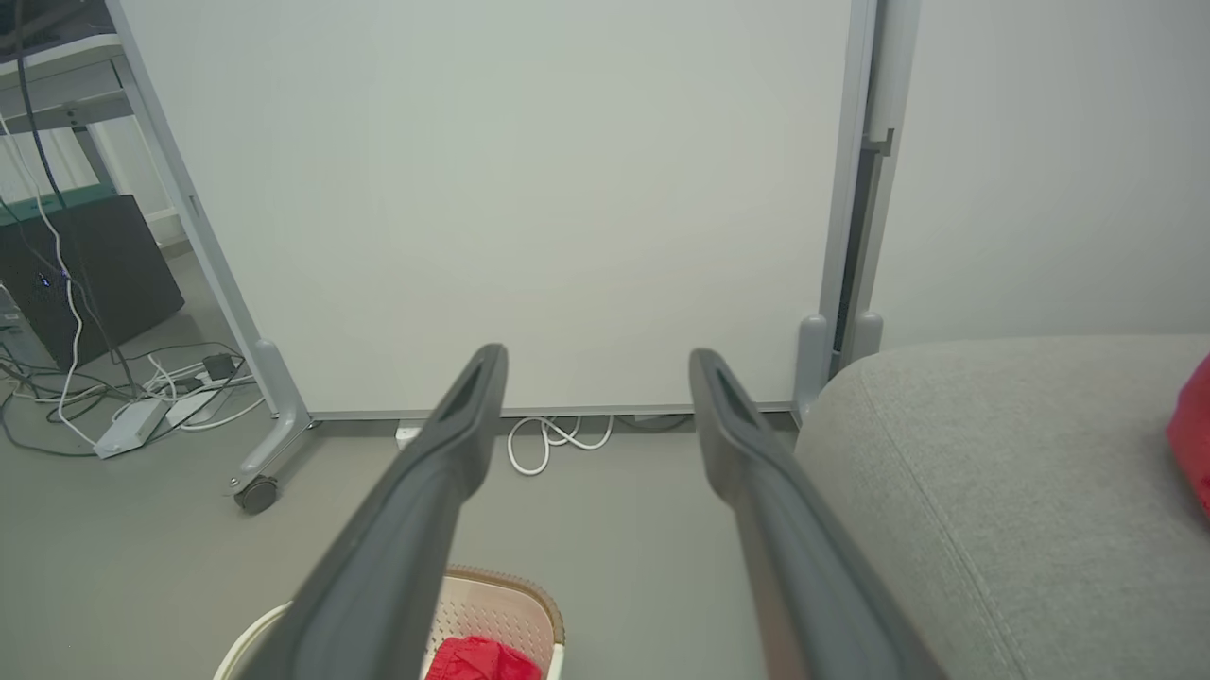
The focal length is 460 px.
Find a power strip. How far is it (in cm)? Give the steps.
Pixel: (132, 416)
Endpoints: (109, 456), (154, 398)
Size in the image = √((154 - 109)² + (456 - 398)²) = 73 px
Actual size ≈ 17.4 cm
Distance = focal length × actual size / size in the image = 460 × 17.4 / 73 = 109.6 cm
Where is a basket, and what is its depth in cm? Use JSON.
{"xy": [492, 603], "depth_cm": 47.7}
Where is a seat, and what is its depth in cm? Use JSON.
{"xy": [1002, 454], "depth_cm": 28.1}
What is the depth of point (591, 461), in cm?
82.3
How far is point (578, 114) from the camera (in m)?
0.609
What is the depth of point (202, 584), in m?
0.668
